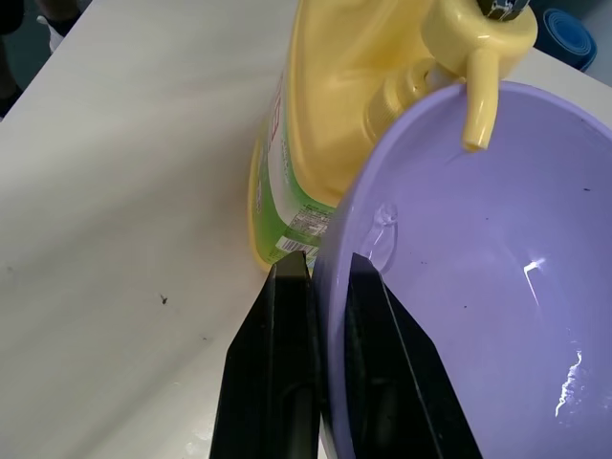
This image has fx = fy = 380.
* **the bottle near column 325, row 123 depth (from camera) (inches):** 5.7
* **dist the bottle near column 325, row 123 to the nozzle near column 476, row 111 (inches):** 2.6
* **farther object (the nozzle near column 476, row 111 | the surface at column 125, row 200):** surface at column 125, row 200
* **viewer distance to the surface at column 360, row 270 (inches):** 3.0
